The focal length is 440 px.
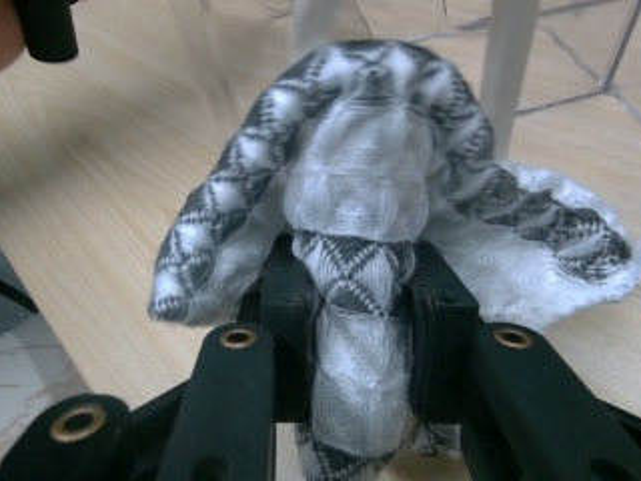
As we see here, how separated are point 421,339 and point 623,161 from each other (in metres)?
0.141

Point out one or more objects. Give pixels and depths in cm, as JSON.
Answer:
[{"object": "bunched black-and-white patterned cloth", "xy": [367, 191], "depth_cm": 7.8}]

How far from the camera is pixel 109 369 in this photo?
0.517 ft

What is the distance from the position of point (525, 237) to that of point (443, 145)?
32mm

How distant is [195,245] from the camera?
0.274 ft

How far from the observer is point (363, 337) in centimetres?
7.7

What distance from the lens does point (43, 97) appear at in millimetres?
296

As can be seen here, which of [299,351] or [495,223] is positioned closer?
[299,351]

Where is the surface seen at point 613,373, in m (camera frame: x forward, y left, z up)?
(0.124, -0.083, -0.038)

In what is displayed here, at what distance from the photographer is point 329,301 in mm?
79

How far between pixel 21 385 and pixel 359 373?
238mm

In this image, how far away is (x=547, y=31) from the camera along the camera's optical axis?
0.224 metres

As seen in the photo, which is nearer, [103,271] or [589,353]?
[589,353]

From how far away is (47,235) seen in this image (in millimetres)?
209

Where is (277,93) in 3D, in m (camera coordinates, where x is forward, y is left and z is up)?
(0.076, 0.008, 0.026)

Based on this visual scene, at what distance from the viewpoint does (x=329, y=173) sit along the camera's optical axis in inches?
3.08

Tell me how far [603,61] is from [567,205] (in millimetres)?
151

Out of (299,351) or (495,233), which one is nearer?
(299,351)
